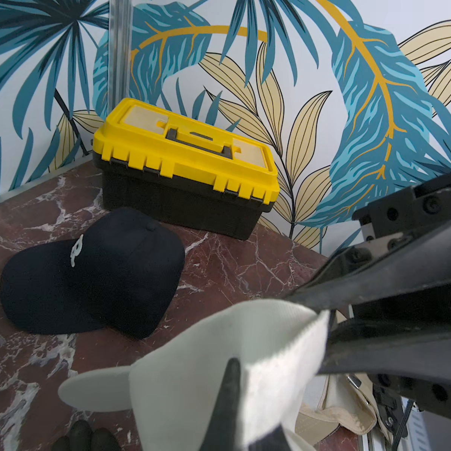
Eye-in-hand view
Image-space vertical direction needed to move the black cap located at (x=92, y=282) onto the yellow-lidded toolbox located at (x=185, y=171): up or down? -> up
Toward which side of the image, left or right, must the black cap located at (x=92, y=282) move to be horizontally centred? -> right
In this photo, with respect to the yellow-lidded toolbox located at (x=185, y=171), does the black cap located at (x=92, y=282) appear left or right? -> left
